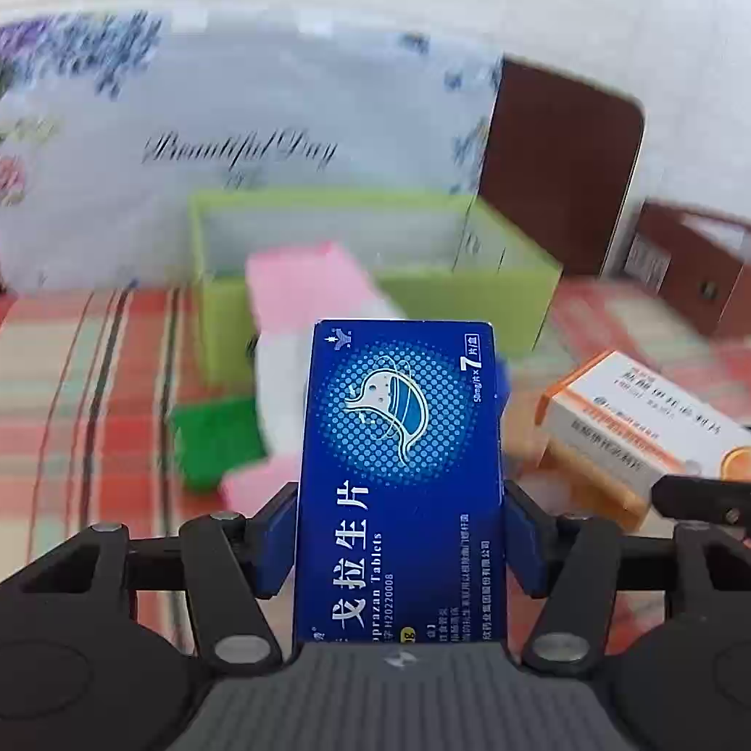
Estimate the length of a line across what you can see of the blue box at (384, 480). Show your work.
True size ≈ 4.9 cm
Edges: (300, 480), (501, 482)
Size in pixels = √((501 - 300)² + (482 - 480)²) = 201 px
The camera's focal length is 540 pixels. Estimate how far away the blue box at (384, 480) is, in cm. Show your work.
Distance from the camera = focal length × true size / size in pixels = 540 × 4.9 / 201 = 13.2 cm
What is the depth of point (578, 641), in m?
0.061
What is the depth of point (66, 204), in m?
0.396
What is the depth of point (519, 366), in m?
0.460
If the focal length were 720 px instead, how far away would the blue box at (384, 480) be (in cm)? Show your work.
Distance from the camera = focal length × true size / size in pixels = 720 × 4.9 / 201 = 17.6 cm
